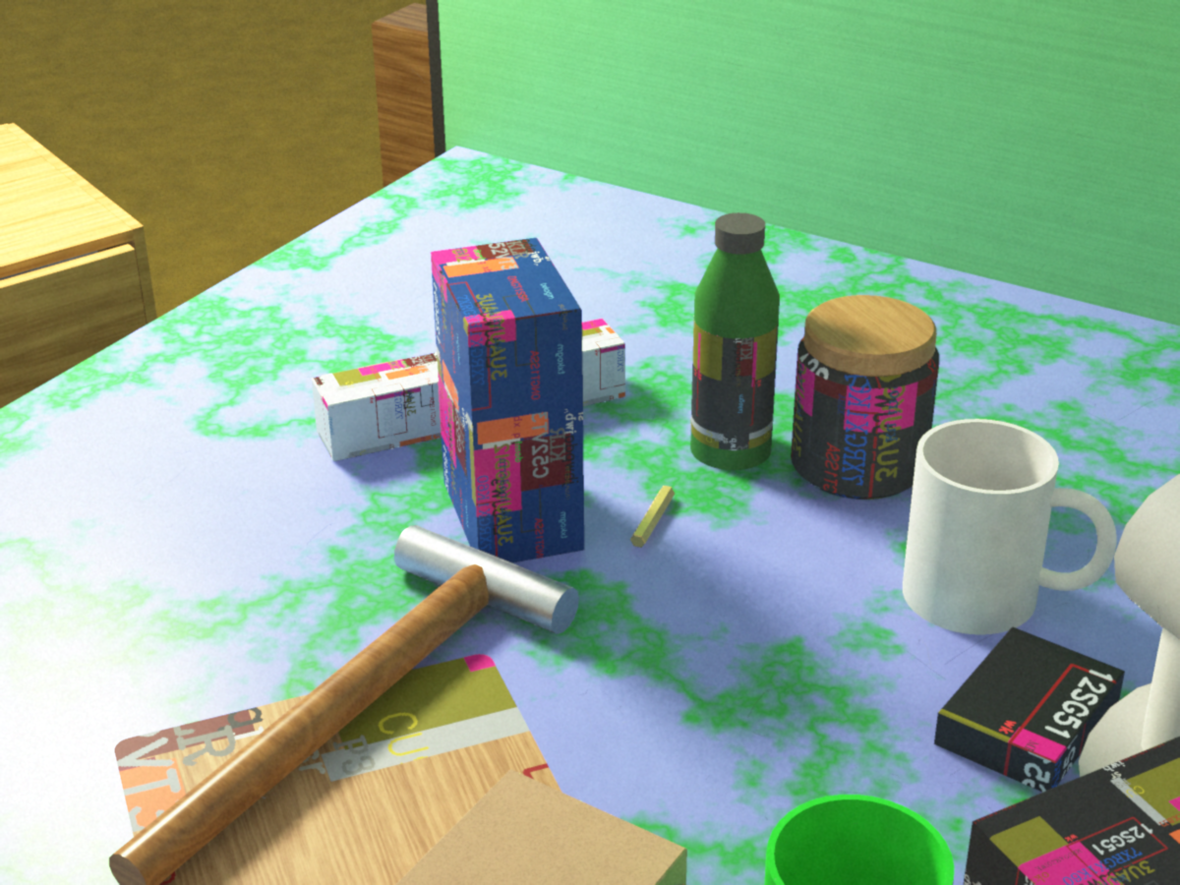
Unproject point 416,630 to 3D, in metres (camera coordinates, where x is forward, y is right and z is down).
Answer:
(0.952, -0.092, 0.100)

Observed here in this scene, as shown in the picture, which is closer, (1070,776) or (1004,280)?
(1070,776)

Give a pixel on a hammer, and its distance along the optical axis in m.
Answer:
(347, 693), 0.911 m

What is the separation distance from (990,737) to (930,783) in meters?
0.04

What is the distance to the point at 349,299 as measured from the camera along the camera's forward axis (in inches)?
52.21

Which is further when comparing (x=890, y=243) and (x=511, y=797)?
(x=890, y=243)

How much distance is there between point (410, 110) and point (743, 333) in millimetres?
1597

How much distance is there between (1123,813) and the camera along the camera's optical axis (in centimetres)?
54.6

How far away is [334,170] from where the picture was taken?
3.59 meters

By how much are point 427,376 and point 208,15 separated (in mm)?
3509

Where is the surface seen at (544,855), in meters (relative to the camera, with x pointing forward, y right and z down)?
(0.785, -0.020, 0.181)

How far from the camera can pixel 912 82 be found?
1307 millimetres

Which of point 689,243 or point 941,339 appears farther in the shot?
point 689,243

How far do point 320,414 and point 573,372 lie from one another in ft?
0.74

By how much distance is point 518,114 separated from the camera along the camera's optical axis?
151.7 centimetres

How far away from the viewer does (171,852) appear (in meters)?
0.82

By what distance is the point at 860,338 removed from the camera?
41.67 inches

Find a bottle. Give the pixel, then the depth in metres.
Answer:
[735,349], 1.080 metres

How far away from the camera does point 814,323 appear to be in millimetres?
1075
